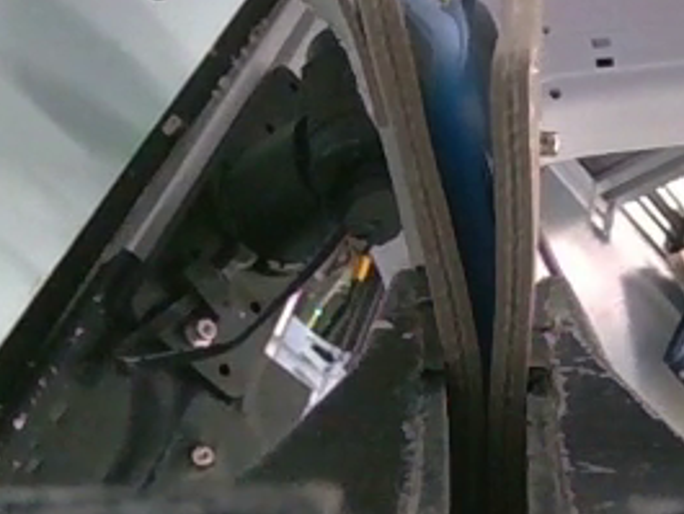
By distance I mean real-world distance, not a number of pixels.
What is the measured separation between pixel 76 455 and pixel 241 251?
129mm

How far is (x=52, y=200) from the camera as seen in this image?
0.509 metres

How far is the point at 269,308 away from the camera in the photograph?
55.9 centimetres

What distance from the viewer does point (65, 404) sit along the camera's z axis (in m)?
0.476

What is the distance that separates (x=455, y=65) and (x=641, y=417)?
3.6cm

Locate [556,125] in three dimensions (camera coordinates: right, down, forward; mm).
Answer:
(95, -58, 478)

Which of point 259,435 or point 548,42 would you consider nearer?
point 548,42

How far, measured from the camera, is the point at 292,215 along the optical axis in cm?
53.3

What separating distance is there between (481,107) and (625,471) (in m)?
0.037

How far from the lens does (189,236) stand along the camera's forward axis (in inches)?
21.31

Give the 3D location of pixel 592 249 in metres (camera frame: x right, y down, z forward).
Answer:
(0.189, -0.006, 0.820)

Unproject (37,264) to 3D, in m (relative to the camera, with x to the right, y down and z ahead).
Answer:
(-0.125, 0.002, 0.492)

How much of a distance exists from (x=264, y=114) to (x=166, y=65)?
0.192 feet

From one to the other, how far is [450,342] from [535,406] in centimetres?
1.1

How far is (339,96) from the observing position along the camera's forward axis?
49.4 cm

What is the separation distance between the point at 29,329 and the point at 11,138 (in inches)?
3.41

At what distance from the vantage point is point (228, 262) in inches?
21.57

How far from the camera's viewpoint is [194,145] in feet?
1.901

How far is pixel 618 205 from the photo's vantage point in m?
0.865
